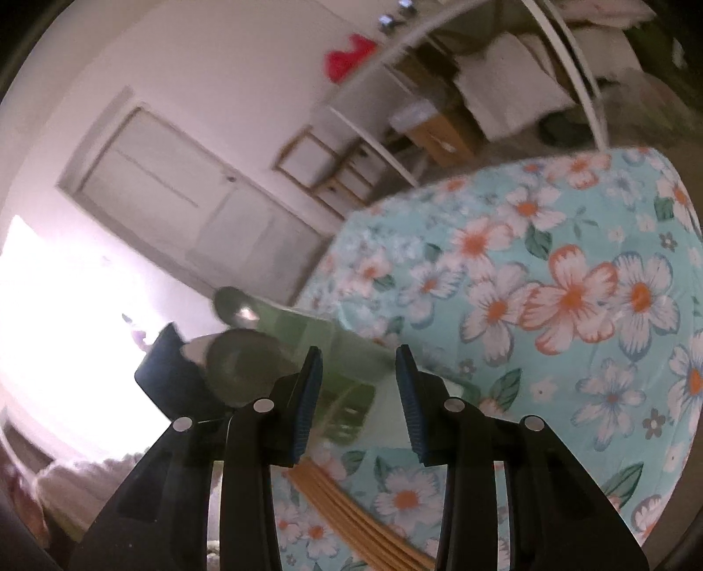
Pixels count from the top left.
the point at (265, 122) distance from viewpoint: 151.1 centimetres
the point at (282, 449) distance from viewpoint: 6.4 centimetres
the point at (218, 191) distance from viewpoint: 162.9 centimetres
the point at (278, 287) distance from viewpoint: 198.8 centimetres
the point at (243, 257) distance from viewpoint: 181.5 centimetres
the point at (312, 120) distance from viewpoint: 163.4 centimetres
